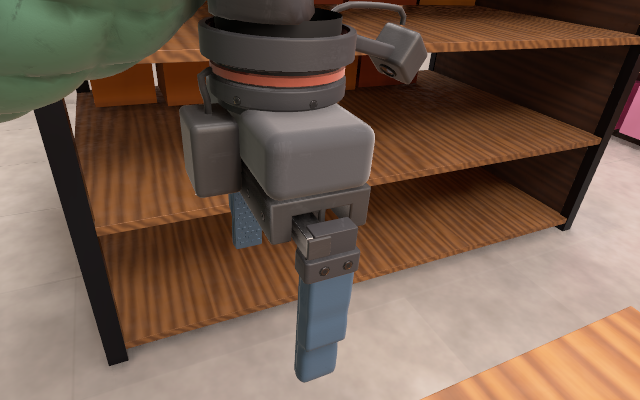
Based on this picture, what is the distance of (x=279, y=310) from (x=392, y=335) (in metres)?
0.436

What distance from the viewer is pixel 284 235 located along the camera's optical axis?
17.5 cm

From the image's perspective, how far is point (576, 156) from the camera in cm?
210.4

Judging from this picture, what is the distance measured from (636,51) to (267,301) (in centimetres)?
184.6

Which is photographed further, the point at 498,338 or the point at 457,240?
the point at 457,240

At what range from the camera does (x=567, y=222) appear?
2.209m

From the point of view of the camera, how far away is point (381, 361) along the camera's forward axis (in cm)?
144.8

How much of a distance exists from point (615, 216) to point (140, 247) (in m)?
2.535

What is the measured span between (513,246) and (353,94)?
1152mm

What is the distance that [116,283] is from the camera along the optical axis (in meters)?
1.581

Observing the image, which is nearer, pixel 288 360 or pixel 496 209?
pixel 288 360

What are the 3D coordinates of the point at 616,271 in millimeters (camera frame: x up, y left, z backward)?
(-335, -1388, -1967)

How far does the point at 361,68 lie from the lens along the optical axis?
2.386 meters

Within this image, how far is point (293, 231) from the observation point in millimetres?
177

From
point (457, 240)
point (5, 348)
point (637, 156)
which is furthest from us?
point (637, 156)

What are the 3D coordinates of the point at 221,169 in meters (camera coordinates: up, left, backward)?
(0.014, 0.045, -0.192)

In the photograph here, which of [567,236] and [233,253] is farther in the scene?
[567,236]

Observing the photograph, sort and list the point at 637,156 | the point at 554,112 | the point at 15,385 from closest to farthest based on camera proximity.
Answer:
the point at 15,385
the point at 554,112
the point at 637,156

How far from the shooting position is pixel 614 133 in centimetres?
358.0

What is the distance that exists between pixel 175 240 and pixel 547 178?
193.4 cm

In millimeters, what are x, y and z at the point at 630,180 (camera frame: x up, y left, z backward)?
(132, -2099, -2840)

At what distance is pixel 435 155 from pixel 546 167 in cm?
96.3

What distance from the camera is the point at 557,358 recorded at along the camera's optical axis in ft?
1.737
